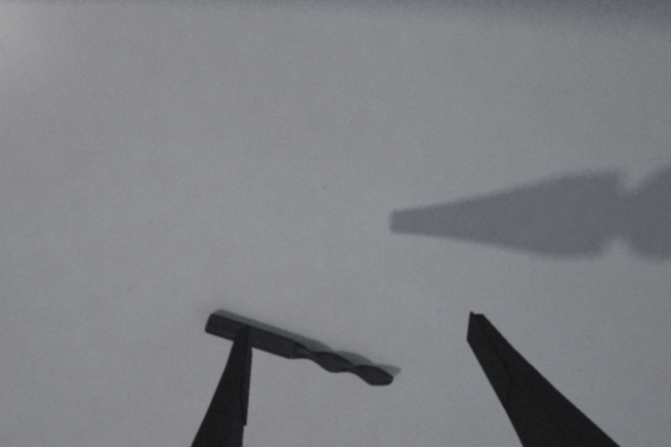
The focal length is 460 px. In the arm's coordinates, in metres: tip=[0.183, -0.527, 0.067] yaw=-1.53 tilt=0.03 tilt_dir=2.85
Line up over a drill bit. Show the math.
Drill bit: pixel (295, 350)
Where the gripper would land: (335, 217)
Gap right in the picture ≈ -0.022 m
Gap up in the picture ≈ -0.073 m
Picture right, in the arm's axes = (cos(yaw), sin(yaw)) = (cos(-1.53), sin(-1.53)) = (0.041, -0.999)
Picture up, in the arm's axes = (-sin(yaw), cos(yaw)) = (0.999, 0.041)
Move = gap right × picture right + gap up × picture up = -0.022 × (0.041, -0.999) + (-0.073) × (0.999, 0.041) = (-0.074, 0.019) m
Goal = tip + move = (0.183, -0.527) + (-0.074, 0.019) = (0.109, -0.508) m
Distance to move = √((-0.074)² + 0.019²) = 0.076 m
Lined up already (within 0.02 m)? 0.076 ≥ 0.02, so no
